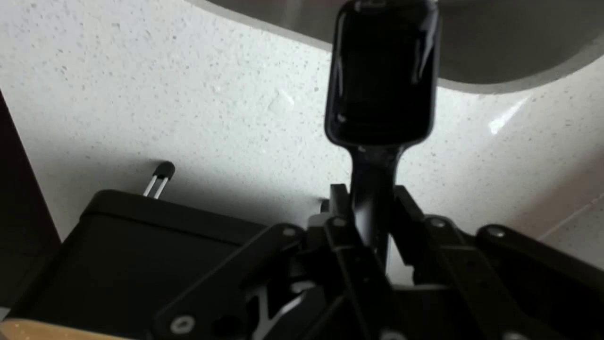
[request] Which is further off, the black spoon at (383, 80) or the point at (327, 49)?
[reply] the point at (327, 49)
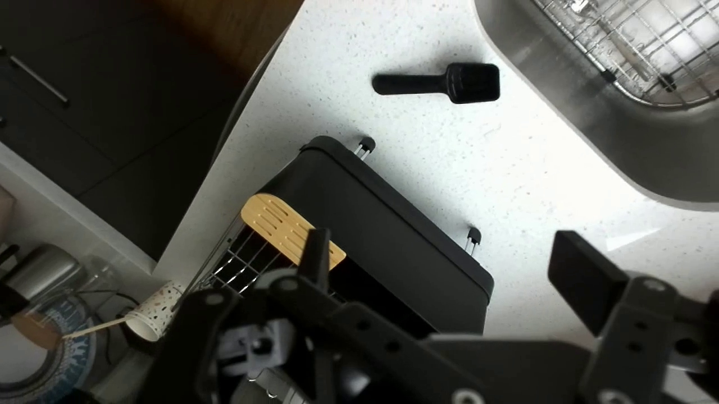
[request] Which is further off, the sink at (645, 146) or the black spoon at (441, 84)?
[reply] the sink
